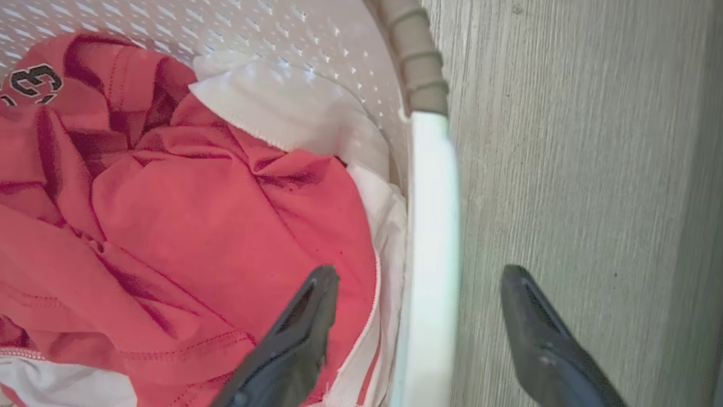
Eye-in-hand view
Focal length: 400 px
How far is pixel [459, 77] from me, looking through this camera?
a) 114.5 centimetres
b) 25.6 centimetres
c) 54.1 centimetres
b
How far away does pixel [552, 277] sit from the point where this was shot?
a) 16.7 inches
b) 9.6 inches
b
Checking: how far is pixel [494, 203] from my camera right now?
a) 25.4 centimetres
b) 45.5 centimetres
a
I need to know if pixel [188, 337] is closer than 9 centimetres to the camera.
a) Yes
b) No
b
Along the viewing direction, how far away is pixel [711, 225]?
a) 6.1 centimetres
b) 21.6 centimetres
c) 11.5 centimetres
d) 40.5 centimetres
b
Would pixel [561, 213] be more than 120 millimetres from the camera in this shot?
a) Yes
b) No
a
